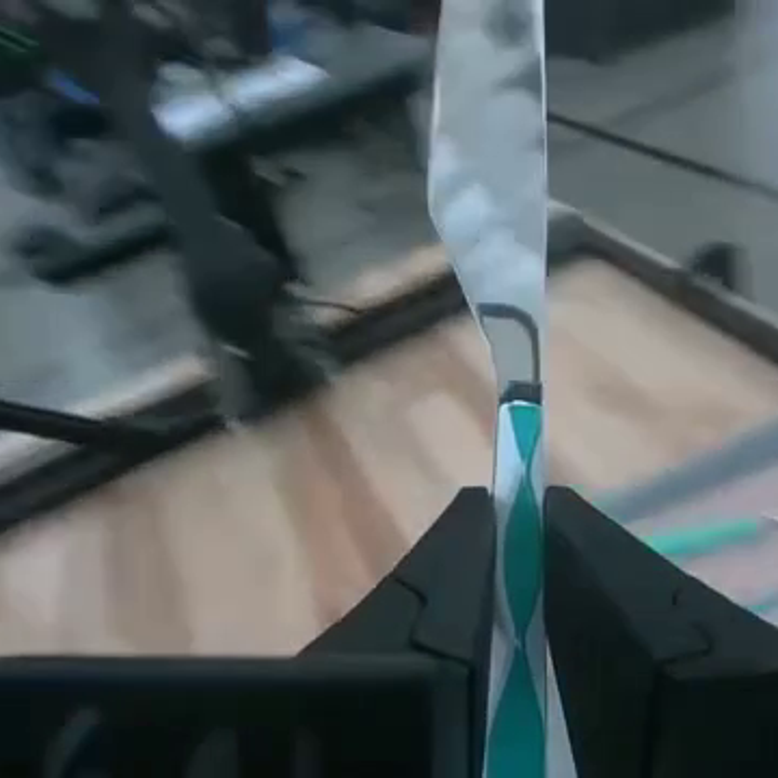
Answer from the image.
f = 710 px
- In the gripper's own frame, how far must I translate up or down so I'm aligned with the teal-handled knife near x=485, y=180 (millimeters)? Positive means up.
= 48
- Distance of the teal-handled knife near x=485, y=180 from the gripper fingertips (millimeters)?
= 53
